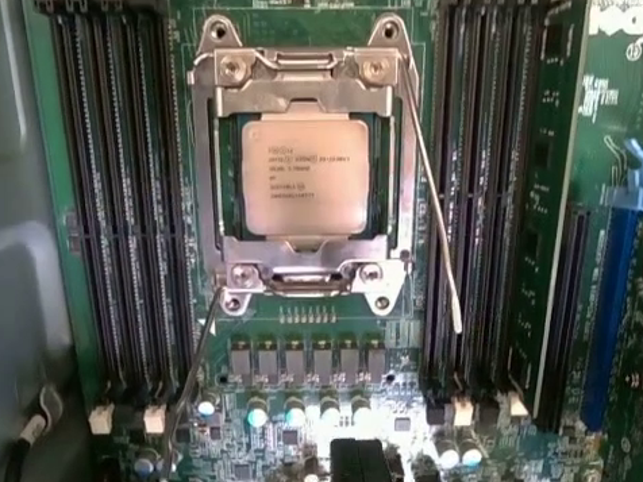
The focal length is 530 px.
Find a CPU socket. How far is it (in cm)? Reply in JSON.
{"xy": [307, 142], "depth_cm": 17.7}
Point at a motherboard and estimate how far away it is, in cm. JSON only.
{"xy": [420, 207], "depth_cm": 19.0}
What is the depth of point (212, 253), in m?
0.195
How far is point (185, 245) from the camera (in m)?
0.195
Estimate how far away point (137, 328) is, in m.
0.204
